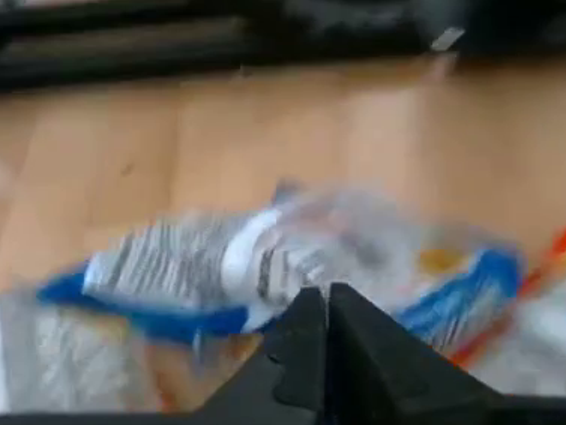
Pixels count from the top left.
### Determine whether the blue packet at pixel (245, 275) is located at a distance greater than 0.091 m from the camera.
Yes.

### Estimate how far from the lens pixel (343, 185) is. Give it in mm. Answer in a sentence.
Pixel (343, 185) has a depth from the camera of 248 mm.

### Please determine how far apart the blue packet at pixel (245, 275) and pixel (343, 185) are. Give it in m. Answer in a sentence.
The Euclidean distance from the blue packet at pixel (245, 275) to pixel (343, 185) measures 0.097 m.

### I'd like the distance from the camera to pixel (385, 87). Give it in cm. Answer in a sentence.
Measured from the camera, pixel (385, 87) is 28.2 cm away.

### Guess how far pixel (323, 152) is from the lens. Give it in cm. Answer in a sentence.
Measured from the camera, pixel (323, 152) is 26.1 cm away.

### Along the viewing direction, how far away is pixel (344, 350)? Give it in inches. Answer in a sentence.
Pixel (344, 350) has a depth from the camera of 3.3 in.

